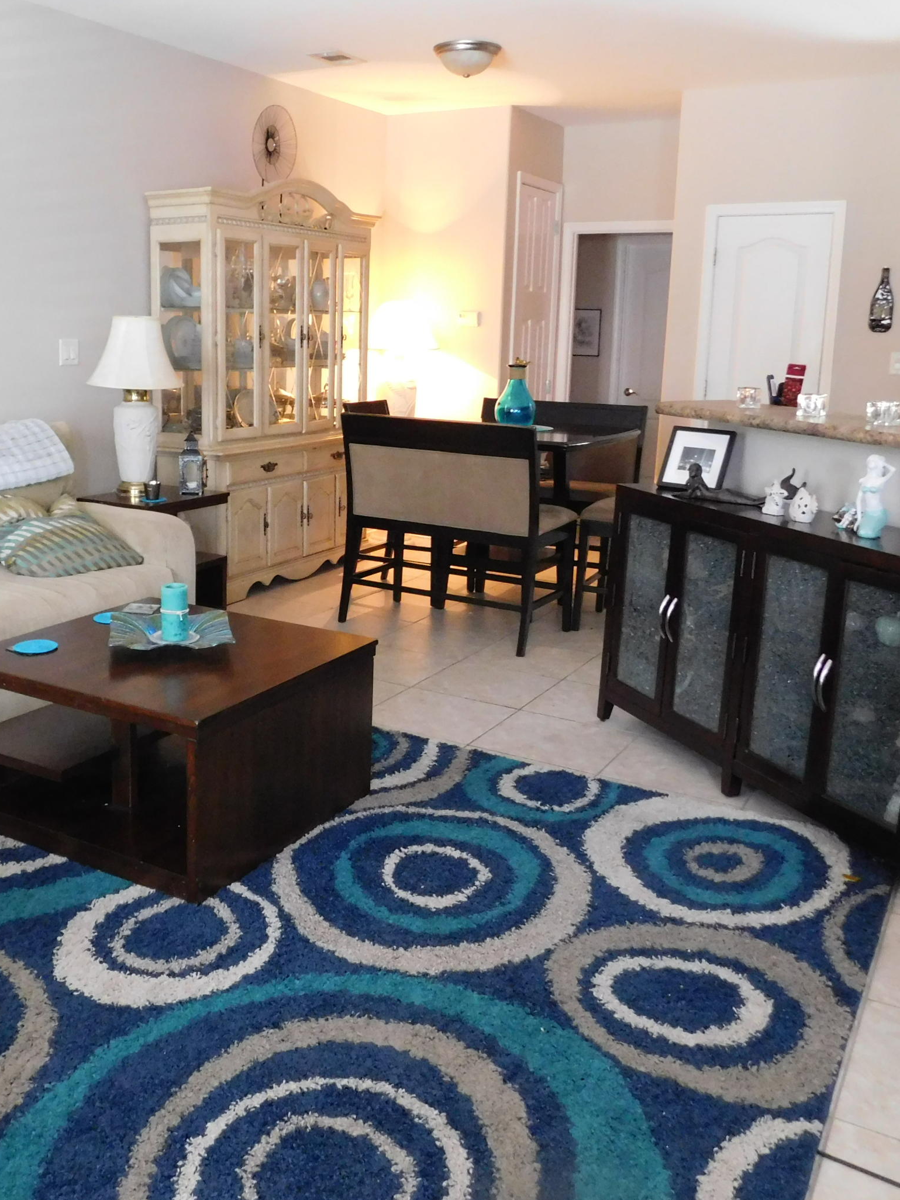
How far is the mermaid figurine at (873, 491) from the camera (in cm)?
324.6
